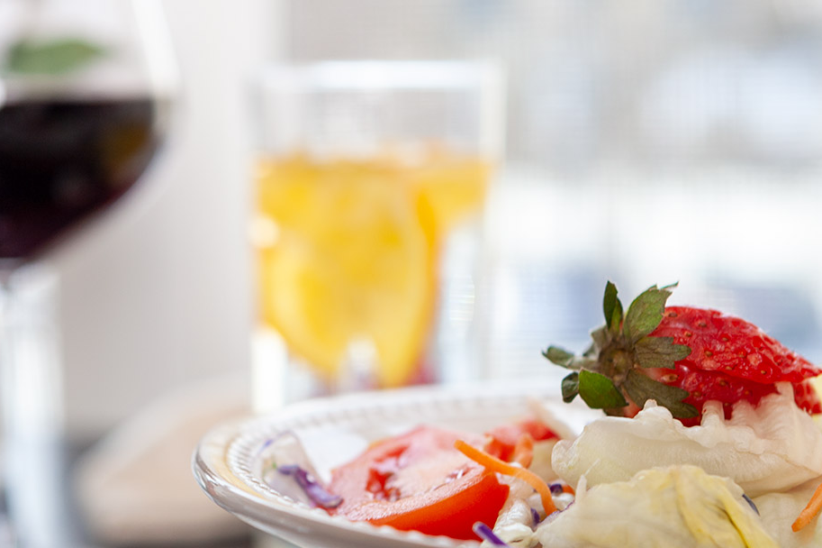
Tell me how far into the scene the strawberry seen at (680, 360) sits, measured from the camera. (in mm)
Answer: Depth: 371 mm.
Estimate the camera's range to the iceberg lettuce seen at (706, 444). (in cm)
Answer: Estimated at 36.1 cm.
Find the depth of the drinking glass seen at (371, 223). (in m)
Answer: Maybe 0.572 m.
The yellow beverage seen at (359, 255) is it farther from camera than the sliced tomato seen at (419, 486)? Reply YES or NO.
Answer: YES.
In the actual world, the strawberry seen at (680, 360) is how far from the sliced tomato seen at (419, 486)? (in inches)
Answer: The distance is about 2.2 in.
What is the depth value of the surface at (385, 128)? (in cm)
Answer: Approximately 58.4 cm.
